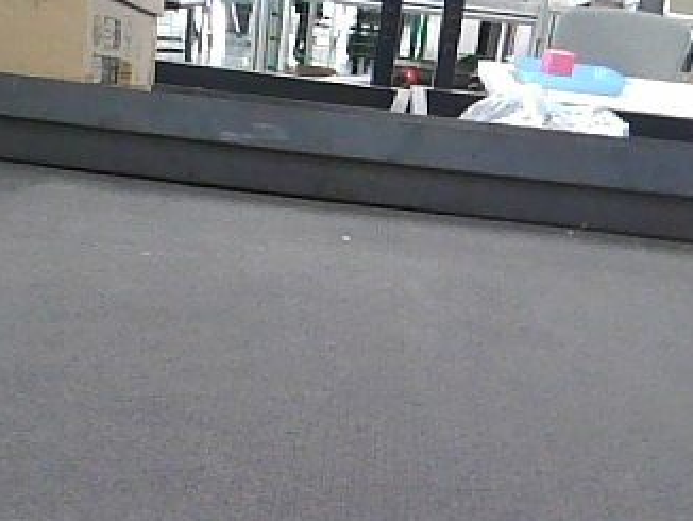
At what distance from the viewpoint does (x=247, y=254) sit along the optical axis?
773 millimetres

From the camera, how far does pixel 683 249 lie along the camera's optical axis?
900 millimetres

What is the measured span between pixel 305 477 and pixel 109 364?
0.495 ft

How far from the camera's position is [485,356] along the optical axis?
633mm

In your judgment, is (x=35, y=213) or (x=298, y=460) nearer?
(x=298, y=460)

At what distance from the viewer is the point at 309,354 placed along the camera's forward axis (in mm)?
610

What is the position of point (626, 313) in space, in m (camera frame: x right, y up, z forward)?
(0.194, -0.037, 0.733)

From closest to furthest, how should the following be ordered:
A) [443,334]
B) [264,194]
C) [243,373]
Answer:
1. [243,373]
2. [443,334]
3. [264,194]

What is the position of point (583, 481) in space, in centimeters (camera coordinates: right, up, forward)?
(11.2, -10.5, 49.2)

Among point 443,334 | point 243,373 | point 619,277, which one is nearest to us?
point 243,373

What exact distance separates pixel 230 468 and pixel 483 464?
122 millimetres

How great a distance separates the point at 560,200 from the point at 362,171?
0.176 meters

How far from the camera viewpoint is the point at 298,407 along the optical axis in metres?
0.541

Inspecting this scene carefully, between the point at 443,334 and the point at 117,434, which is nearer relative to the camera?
the point at 117,434

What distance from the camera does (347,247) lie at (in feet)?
2.675

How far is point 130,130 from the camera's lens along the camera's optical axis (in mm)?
932

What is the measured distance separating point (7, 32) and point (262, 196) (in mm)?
268

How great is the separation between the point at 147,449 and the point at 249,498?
6.1 cm

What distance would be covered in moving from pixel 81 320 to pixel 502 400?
0.825 ft

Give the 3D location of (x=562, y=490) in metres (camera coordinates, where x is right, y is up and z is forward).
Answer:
(0.099, -0.106, 0.481)

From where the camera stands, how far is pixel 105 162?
3.111 ft

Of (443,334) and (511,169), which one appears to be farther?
(511,169)

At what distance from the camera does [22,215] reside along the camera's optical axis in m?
0.805
